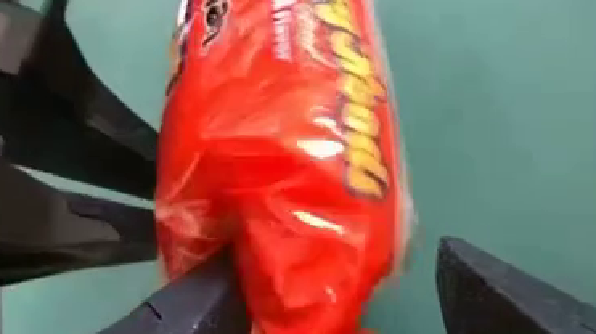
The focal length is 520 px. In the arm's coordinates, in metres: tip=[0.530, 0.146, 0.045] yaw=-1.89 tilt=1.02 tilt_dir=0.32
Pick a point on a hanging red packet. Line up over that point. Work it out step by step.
Hanging red packet: pixel (277, 146)
Where the gripper would land: (456, 295)
Error right in the image: about 0.012 m (measured parallel to the ground, though from here the point appears left of the landing spot)
Error up in the image: about 0.011 m
Image right, in the arm's axes = (cos(yaw), sin(yaw)) = (cos(-1.89), sin(-1.89)) = (-0.314, -0.949)
Image up, in the arm's axes = (-sin(yaw), cos(yaw)) = (0.949, -0.314)
Move = error right * image right + error up * image up = 0.012 * (-0.314, -0.949) + 0.011 * (0.949, -0.314) = (0.007, -0.015) m
New position = tip + move = (0.530, 0.146) + (0.007, -0.015) = (0.537, 0.131) m
Distance to move = sqrt(0.007^2 + (-0.015)^2) = 0.017 m
Lined up to begin with (within 0.02 m)? 0.017 < 0.02, so yes
